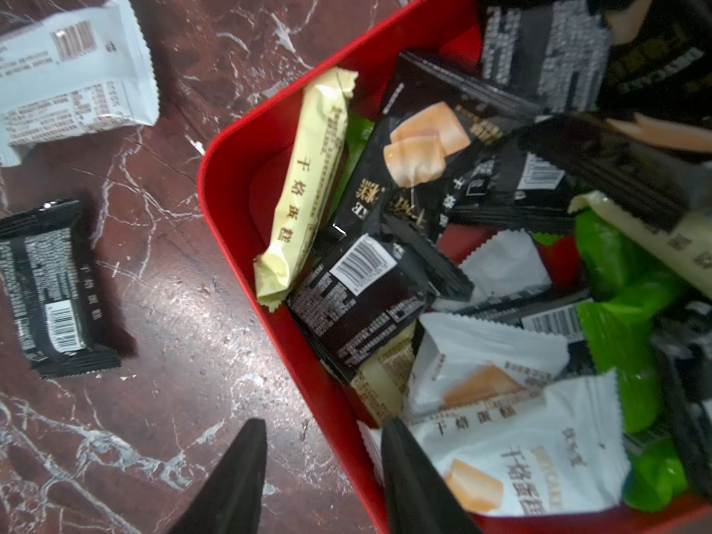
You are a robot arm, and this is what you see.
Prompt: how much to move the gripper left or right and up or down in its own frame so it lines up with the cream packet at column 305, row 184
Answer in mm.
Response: left by 7, then up by 64

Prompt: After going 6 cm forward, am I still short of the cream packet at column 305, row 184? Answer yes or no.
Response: No.

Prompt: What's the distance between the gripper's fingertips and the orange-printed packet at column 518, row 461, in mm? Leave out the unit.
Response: 70

